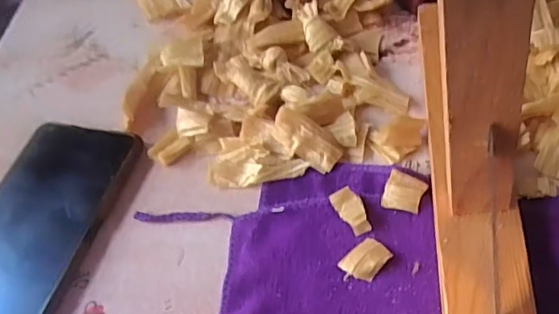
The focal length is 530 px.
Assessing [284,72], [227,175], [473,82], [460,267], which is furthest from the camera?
[284,72]

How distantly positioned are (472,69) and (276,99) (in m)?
0.194

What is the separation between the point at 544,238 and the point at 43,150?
12.79 inches

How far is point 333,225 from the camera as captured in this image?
0.315m

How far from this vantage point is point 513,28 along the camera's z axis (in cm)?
18.3

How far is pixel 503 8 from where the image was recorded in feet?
0.579

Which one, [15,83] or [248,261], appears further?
[15,83]

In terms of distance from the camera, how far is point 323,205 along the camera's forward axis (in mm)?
326

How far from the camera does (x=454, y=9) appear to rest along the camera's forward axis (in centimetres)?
17.8

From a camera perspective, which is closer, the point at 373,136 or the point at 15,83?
the point at 373,136

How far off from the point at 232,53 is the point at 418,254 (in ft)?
0.712

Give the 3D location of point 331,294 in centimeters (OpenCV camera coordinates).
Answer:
(2.9, 7.6, 28.9)

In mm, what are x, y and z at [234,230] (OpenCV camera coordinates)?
(-25, 46, 335)

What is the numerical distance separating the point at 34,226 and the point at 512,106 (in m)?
0.297

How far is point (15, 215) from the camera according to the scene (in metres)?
0.378

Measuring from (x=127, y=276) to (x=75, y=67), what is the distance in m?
0.195

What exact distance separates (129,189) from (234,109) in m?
0.086

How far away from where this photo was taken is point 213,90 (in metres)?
0.410

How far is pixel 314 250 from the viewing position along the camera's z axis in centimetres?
30.9

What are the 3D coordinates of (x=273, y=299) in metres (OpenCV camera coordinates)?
(-0.003, 0.079, 0.296)

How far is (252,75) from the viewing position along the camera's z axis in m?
0.381

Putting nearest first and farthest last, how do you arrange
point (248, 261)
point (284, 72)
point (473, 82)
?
point (473, 82), point (248, 261), point (284, 72)

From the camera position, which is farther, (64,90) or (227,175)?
(64,90)
